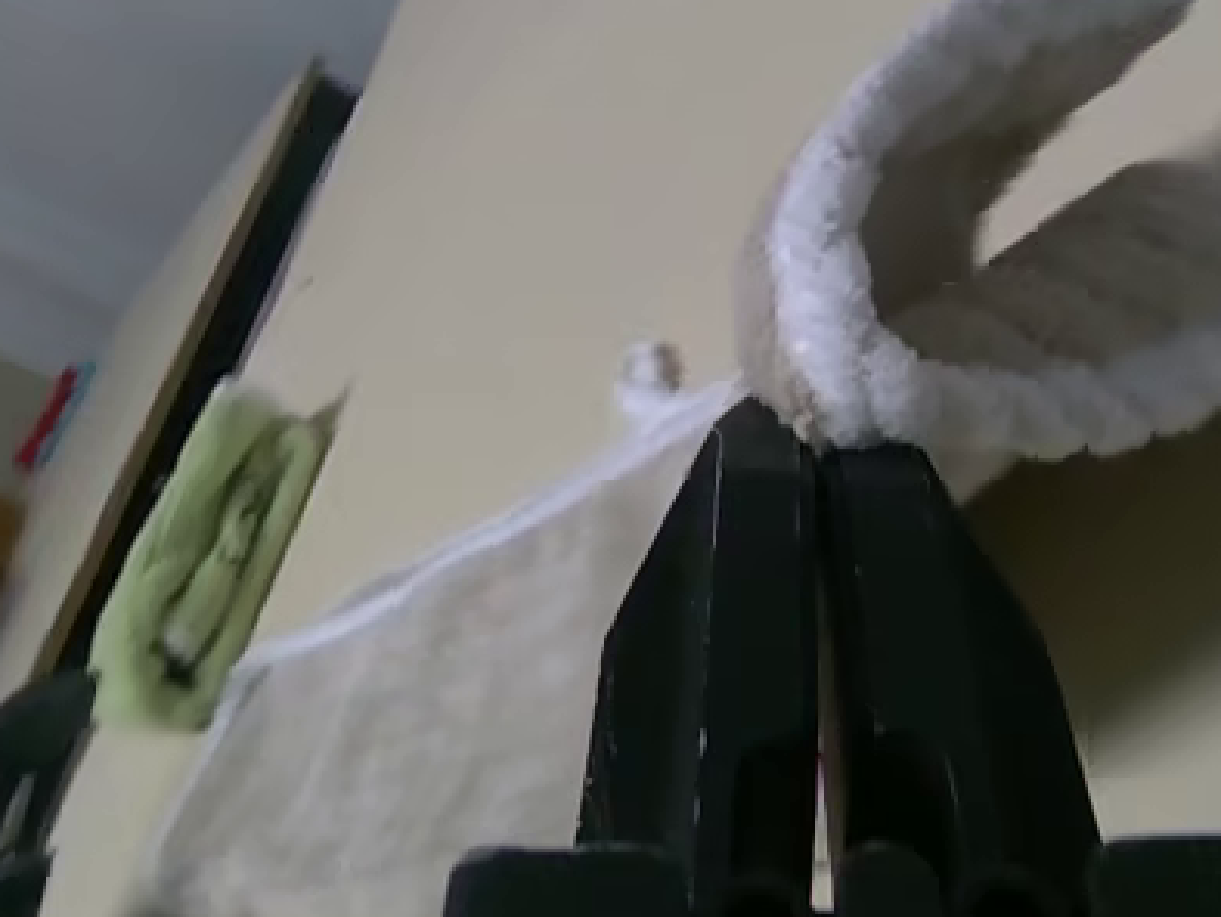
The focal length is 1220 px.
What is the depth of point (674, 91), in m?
0.487
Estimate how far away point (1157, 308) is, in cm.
14.9
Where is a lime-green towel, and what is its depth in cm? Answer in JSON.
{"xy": [199, 571], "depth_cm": 60.3}
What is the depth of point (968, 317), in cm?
15.3
